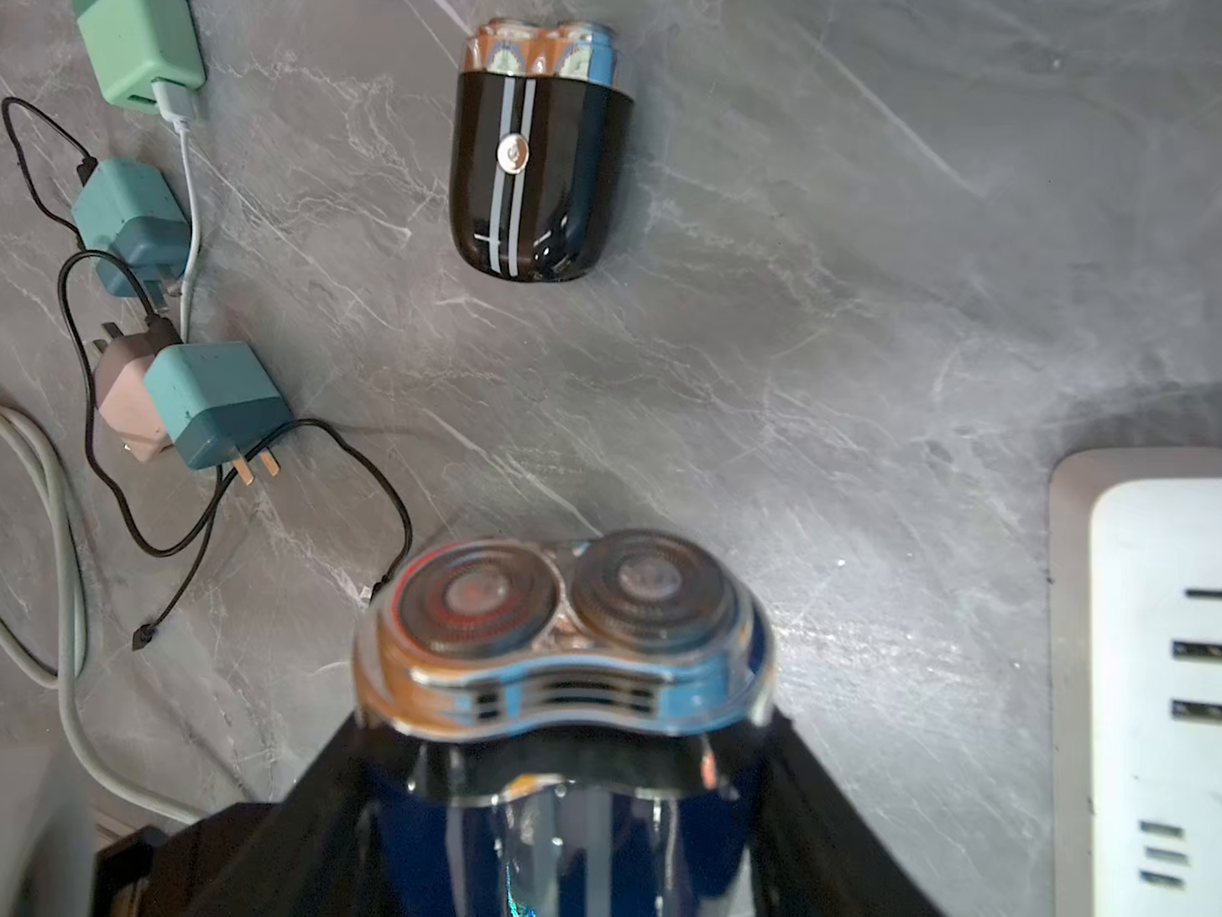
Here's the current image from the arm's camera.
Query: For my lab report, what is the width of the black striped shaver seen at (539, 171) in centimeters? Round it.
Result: Looks like 5 cm.
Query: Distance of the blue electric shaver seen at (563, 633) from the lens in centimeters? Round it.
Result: 7 cm from the camera.
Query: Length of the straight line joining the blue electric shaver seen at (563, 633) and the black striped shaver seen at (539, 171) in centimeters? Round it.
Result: It comes to 13 cm.
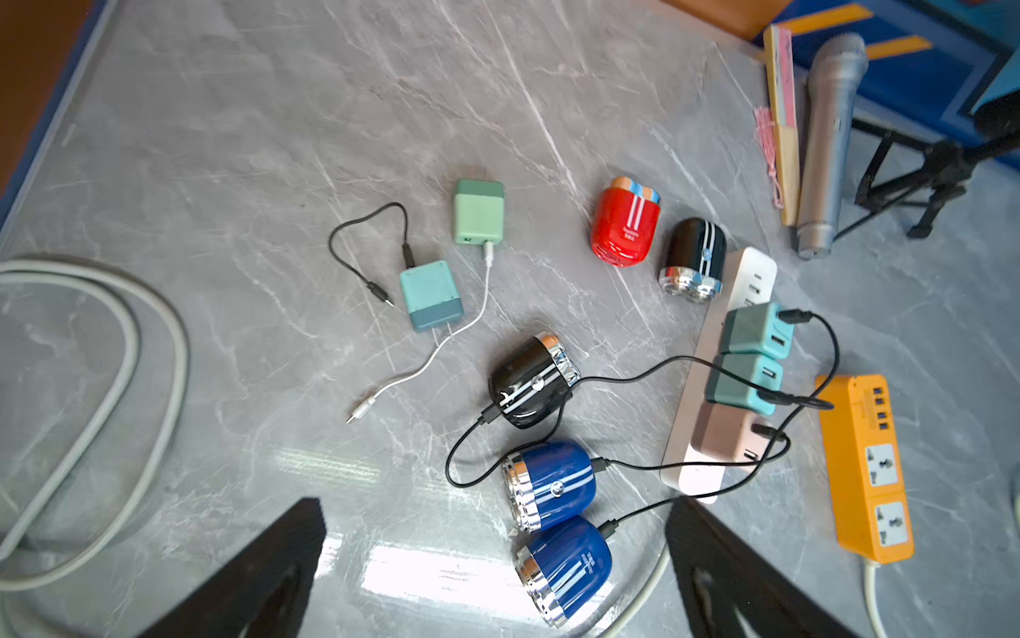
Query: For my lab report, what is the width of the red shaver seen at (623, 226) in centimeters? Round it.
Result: Looks like 6 cm.
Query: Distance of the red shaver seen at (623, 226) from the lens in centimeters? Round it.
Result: 31 cm from the camera.
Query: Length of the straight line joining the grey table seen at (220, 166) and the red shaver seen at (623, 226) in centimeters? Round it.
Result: It comes to 33 cm.
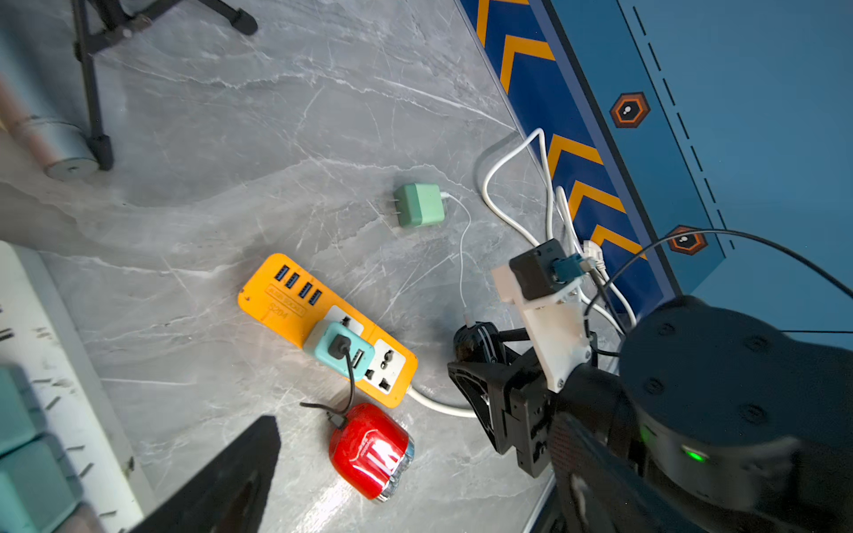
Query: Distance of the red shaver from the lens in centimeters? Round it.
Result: 25 cm from the camera.
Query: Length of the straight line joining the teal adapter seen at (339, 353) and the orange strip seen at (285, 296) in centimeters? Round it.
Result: It comes to 8 cm.
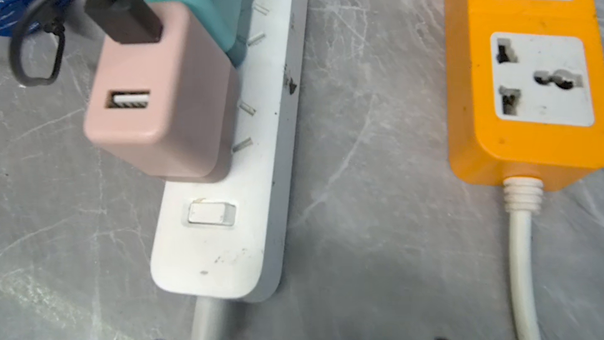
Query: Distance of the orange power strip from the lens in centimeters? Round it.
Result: 16 cm from the camera.
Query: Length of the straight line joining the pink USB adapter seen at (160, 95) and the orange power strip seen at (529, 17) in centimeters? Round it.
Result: It comes to 14 cm.
